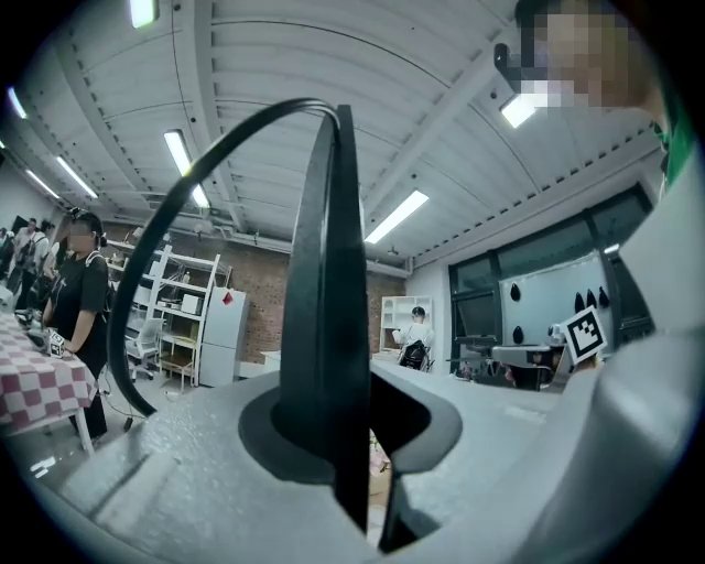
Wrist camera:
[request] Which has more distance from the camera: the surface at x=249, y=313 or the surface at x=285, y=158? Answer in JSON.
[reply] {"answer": "surface at x=249, y=313"}
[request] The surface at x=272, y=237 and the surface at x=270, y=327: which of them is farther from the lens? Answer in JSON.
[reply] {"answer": "surface at x=272, y=237"}
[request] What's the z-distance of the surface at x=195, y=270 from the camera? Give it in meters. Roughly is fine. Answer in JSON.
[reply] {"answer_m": 2.5}
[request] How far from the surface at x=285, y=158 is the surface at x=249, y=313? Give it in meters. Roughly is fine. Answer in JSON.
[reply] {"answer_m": 2.6}
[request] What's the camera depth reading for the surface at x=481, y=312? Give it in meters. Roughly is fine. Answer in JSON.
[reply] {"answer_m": 2.5}
